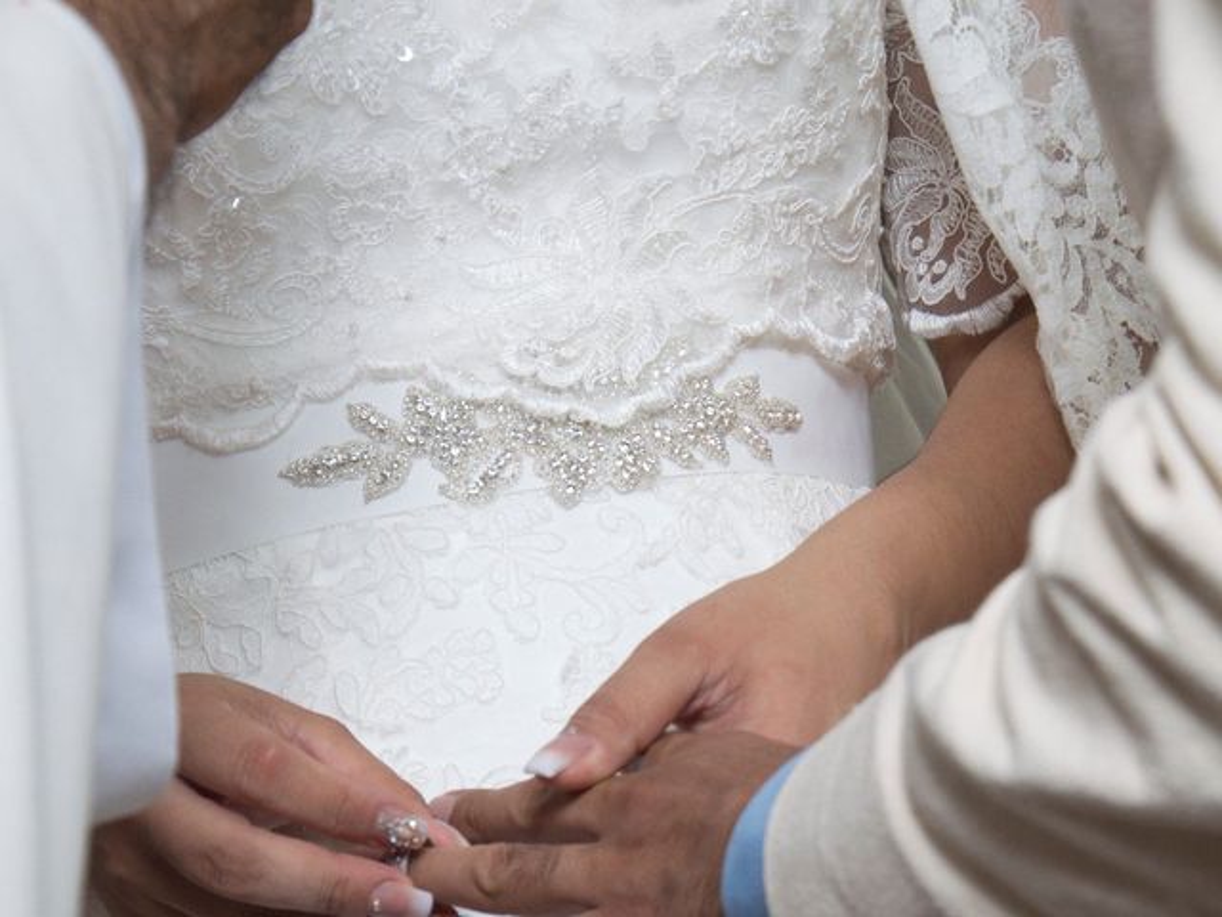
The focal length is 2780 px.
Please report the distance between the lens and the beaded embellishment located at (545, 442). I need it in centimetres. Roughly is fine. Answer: ~104 cm
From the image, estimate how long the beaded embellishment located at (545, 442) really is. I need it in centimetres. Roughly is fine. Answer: ~20 cm
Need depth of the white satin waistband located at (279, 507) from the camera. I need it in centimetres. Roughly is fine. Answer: ~105 cm
